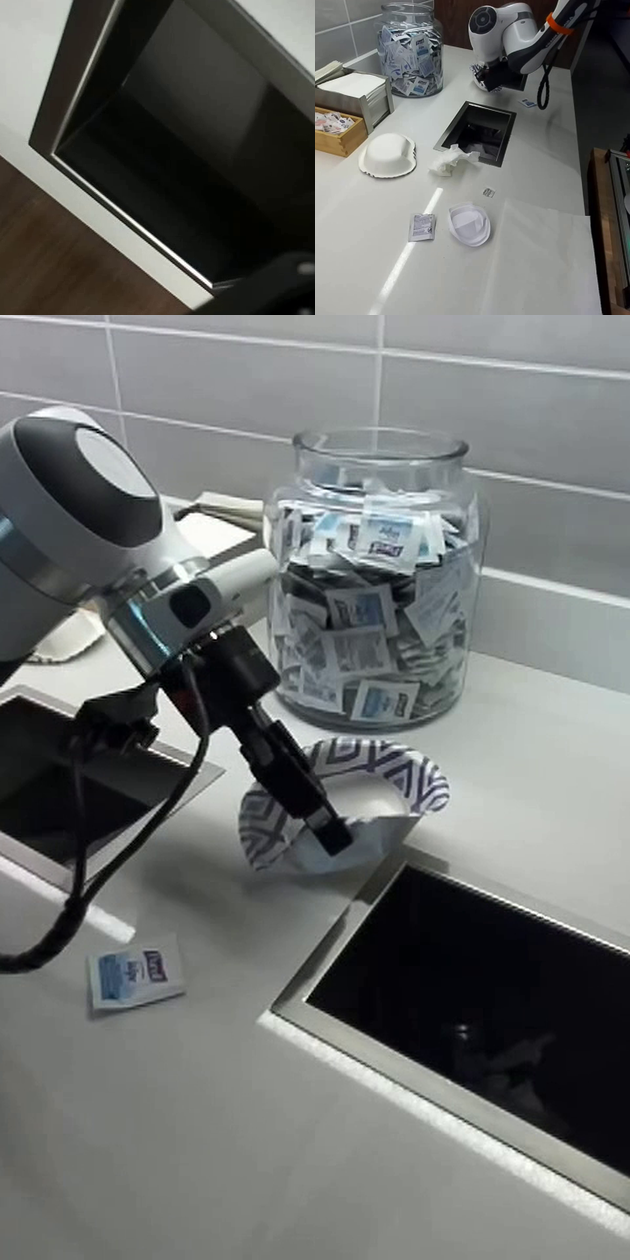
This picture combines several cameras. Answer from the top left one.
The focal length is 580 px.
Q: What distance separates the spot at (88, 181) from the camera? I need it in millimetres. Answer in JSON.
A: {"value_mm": 437}
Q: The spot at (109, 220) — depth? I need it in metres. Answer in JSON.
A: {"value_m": 0.482}
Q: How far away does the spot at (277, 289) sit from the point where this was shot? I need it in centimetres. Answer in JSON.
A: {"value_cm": 11.0}
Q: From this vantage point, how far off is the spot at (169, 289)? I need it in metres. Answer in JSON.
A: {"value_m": 0.538}
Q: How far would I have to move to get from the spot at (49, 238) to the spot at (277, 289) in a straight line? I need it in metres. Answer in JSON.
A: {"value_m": 0.430}
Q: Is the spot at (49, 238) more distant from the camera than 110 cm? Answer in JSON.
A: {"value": false}
